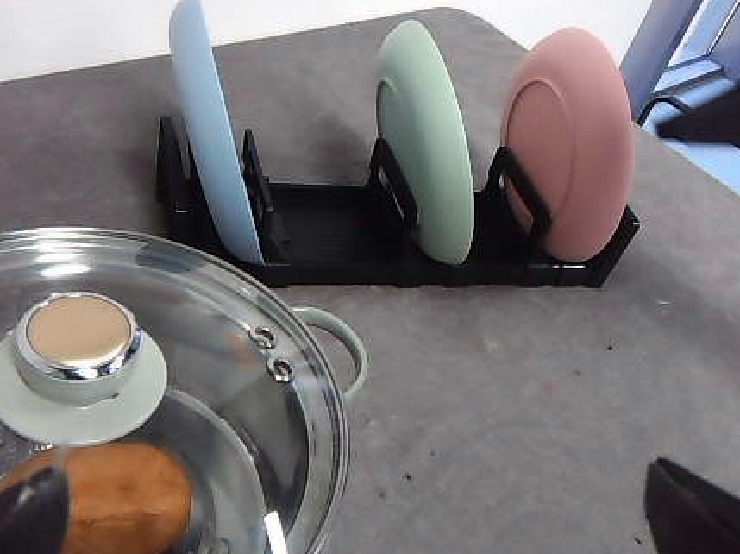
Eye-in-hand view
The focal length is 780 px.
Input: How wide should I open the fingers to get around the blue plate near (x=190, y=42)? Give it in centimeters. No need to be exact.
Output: Roughly 3 cm
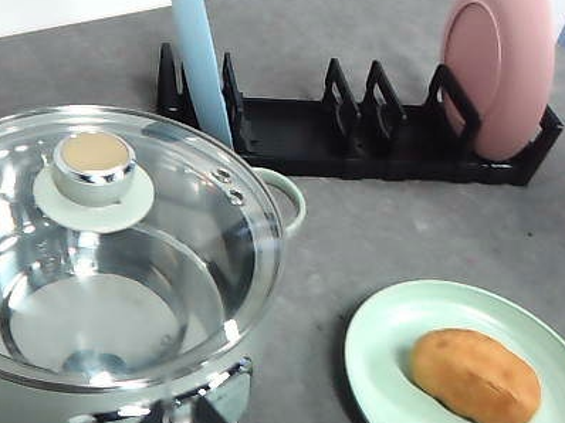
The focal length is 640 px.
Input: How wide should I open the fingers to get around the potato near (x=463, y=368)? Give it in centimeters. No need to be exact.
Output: Roughly 6 cm
